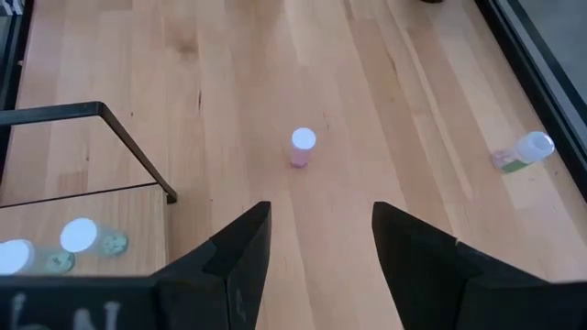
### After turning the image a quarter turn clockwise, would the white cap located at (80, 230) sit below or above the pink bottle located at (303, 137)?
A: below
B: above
B

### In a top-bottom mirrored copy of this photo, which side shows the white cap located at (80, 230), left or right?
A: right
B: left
B

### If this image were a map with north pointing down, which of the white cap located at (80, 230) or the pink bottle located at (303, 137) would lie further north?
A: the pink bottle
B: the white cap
B

